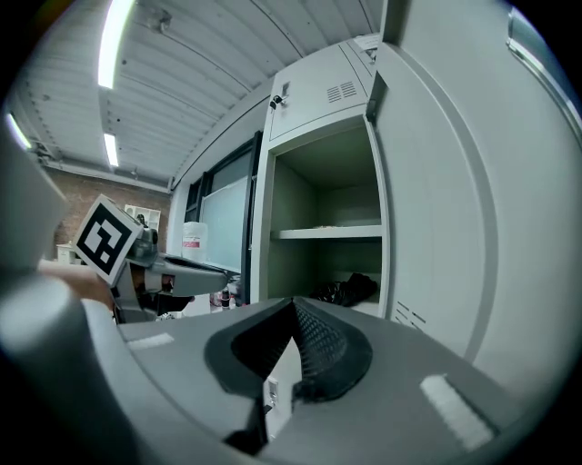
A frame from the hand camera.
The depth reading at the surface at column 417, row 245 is 0.114 metres.
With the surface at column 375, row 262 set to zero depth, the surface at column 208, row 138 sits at 1.310 metres.
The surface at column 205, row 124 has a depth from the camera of 1.621 metres.
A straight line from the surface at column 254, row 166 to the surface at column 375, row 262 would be 1.529 metres long.
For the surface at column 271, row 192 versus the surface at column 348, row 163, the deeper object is the surface at column 348, row 163.
